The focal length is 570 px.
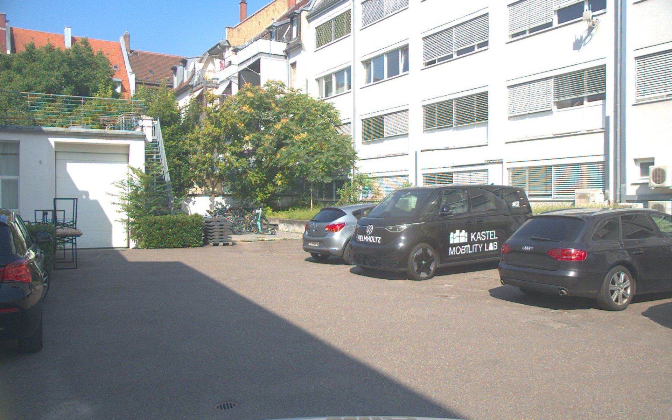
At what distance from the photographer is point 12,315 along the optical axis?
509cm

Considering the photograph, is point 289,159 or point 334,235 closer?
point 334,235

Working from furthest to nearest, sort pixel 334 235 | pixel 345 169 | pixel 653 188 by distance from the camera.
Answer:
pixel 345 169
pixel 653 188
pixel 334 235

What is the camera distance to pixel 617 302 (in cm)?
806

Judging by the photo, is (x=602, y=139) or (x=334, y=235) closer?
(x=334, y=235)

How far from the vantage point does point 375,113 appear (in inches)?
1186

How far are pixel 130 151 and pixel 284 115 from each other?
44.7 ft

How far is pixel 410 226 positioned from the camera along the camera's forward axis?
1156 centimetres

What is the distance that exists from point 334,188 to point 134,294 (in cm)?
2496

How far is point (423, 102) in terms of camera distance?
87.9ft

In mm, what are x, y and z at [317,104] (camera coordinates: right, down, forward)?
(-1317, -5333, 30925)

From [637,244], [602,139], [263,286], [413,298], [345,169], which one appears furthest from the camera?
[345,169]

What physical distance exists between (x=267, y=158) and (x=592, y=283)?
2261 cm

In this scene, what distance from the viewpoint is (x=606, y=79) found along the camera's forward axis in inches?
734

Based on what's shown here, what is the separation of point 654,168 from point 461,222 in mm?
8407

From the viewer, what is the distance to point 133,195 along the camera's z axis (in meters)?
20.2

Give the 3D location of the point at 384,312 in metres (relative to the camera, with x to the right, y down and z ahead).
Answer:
(0.61, 1.44, 8.06)

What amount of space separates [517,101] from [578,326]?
53.5ft

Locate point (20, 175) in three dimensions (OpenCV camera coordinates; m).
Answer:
(-11.04, -1.01, 19.42)

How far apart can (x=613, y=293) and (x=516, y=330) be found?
2108 mm

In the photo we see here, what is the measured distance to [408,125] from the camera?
91.4ft

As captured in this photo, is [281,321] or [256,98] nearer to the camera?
[281,321]

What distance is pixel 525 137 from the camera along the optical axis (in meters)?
21.8
